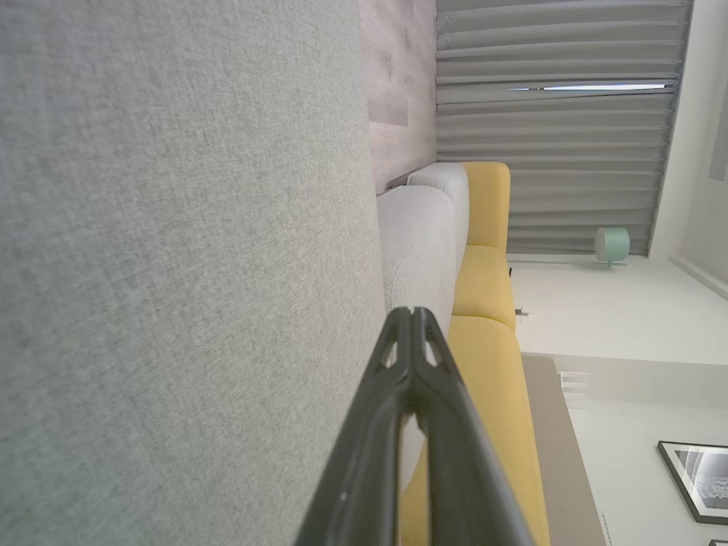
Point (x=602, y=380) is at a depth of 6.1 ft.
As for point (x=622, y=161) and the yellow sofa at (x=487, y=303), the farther away is point (x=622, y=161).
The range from the camera to point (x=307, y=129) is 0.7 ft.
Measured from the camera, point (x=213, y=321) is 0.5 ft away.
